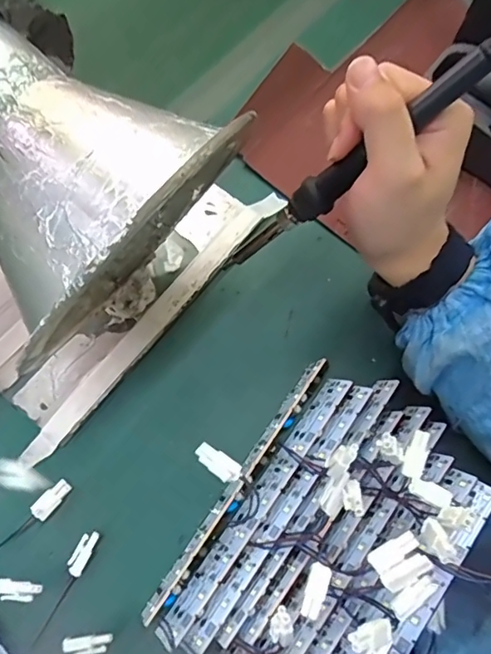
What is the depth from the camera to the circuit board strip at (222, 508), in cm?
32.9
